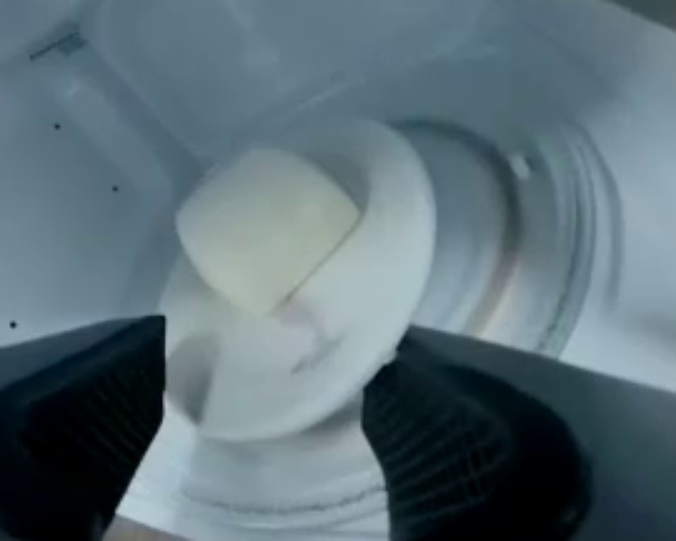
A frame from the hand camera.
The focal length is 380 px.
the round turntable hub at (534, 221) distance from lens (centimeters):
12.8
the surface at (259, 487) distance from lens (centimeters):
12.0
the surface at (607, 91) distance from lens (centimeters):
12.8
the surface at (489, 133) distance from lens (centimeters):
16.6
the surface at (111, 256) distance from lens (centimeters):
23.6
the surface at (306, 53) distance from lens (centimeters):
24.0
